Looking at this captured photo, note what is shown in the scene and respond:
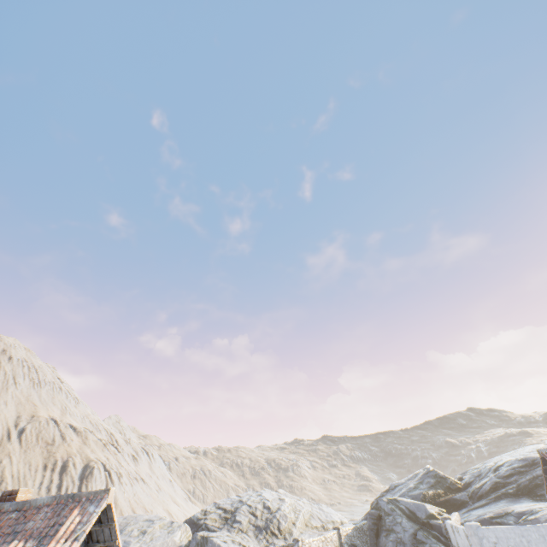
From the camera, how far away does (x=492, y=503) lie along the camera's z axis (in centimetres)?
2472

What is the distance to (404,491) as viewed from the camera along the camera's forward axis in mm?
28516

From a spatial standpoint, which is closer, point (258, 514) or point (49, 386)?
point (258, 514)

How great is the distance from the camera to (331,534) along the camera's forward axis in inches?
893

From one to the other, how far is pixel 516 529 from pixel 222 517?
81.4ft

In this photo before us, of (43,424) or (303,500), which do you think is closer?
(303,500)

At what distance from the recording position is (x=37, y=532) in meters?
6.24

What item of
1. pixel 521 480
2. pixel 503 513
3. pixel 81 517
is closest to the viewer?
pixel 81 517

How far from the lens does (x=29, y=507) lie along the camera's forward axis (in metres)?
7.00

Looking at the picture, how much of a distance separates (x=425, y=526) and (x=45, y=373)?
90.6 m

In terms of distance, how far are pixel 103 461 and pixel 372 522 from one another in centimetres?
4871

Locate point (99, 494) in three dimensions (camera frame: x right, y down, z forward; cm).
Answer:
(-450, 572, 708)

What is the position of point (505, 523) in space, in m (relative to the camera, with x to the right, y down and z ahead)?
(17.43, 18.78, 20.55)

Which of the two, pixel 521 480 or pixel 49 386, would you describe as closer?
pixel 521 480

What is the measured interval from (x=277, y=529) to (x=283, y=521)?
3.87ft

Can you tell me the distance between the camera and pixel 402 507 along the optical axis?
974 inches

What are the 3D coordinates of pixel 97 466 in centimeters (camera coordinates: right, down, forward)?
(-2976, 3266, 4634)

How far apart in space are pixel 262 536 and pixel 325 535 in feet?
20.9

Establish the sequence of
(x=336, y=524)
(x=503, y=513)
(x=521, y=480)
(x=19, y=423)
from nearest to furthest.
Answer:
(x=503, y=513) < (x=521, y=480) < (x=336, y=524) < (x=19, y=423)

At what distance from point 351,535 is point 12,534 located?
28.6 m

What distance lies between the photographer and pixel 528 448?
29.2 meters

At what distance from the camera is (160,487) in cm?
6681

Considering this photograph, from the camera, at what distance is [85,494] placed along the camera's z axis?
280 inches
